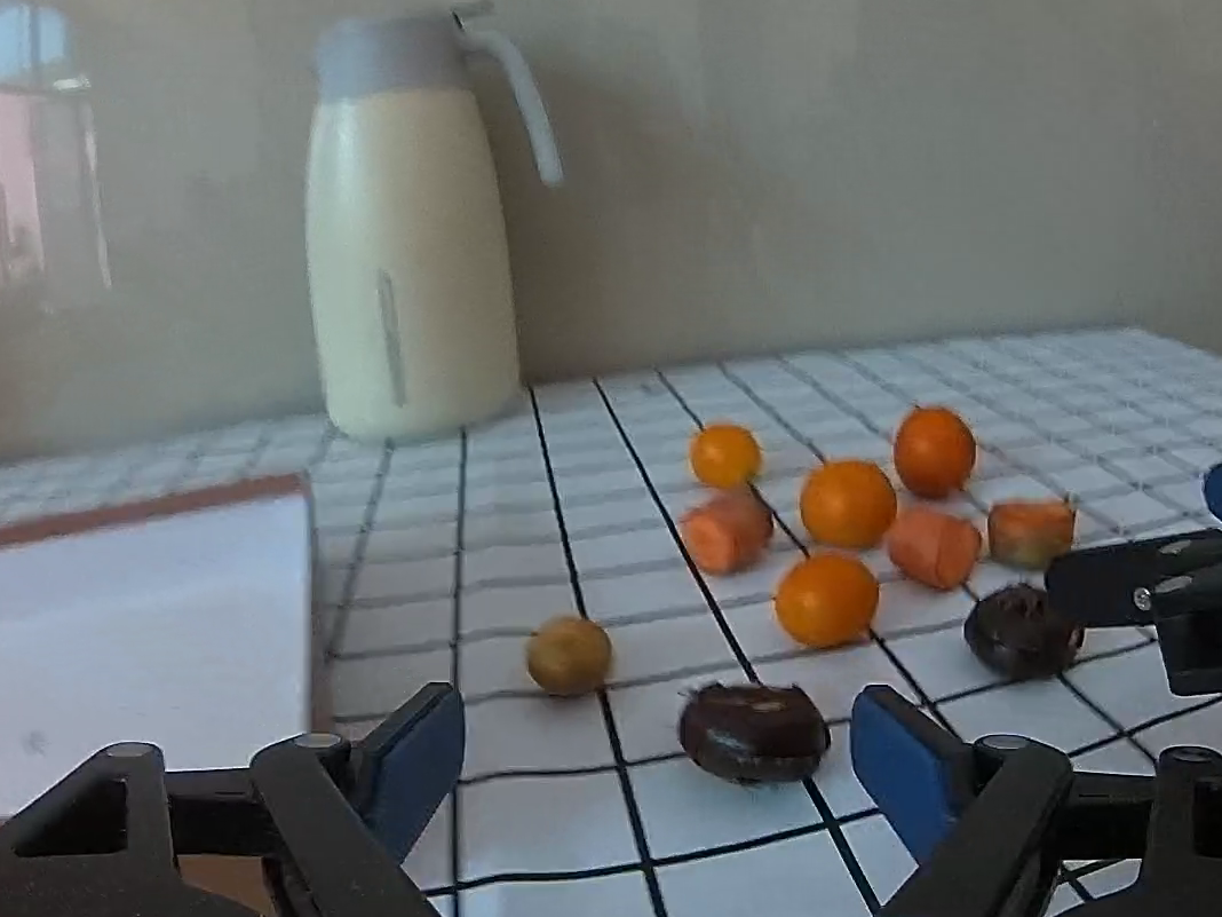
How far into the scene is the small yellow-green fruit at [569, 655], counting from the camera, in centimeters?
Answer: ~25.6 cm
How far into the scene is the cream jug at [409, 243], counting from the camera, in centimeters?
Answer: ~48.0 cm
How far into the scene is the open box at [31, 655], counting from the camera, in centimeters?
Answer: ~27.9 cm
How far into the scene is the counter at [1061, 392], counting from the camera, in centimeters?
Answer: ~55.0 cm
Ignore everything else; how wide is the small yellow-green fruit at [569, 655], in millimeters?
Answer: ~27 mm
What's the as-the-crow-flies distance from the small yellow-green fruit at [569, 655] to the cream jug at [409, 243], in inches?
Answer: ~12.7 in
